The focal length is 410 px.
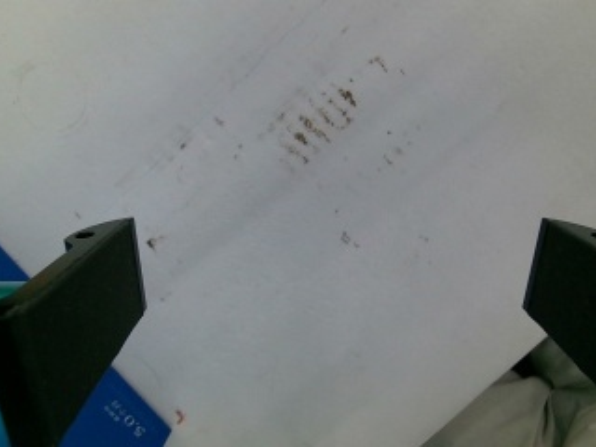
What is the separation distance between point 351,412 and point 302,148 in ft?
0.680

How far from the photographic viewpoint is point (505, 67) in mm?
296

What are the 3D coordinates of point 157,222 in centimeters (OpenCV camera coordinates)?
(-10.4, -0.1, 30.0)

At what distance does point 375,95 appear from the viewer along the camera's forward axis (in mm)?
296

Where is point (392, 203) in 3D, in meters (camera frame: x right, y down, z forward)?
(0.070, -0.015, 0.303)

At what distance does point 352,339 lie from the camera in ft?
1.016

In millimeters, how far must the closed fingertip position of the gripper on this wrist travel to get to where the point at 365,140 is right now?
201

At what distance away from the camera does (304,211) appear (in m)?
0.302

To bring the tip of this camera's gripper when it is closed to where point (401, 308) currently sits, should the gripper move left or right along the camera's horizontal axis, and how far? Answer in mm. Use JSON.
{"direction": "right", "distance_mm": 69}

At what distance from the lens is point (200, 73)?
293mm

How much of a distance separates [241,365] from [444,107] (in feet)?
0.812

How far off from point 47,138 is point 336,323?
0.254 m

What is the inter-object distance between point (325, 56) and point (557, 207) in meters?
0.209

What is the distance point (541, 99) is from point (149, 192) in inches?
11.75

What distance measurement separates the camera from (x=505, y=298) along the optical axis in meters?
0.309

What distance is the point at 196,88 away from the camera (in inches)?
11.57

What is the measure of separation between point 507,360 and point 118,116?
348 mm

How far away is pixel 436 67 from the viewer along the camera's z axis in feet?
0.970

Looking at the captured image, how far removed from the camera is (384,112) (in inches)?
11.70

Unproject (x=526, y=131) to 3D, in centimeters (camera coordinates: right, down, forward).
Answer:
(17.1, -6.9, 30.0)

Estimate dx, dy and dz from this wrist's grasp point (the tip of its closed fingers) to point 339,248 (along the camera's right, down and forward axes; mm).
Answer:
(22, 11, 191)

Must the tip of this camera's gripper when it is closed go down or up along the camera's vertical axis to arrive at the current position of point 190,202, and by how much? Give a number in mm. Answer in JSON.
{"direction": "up", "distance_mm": 23}
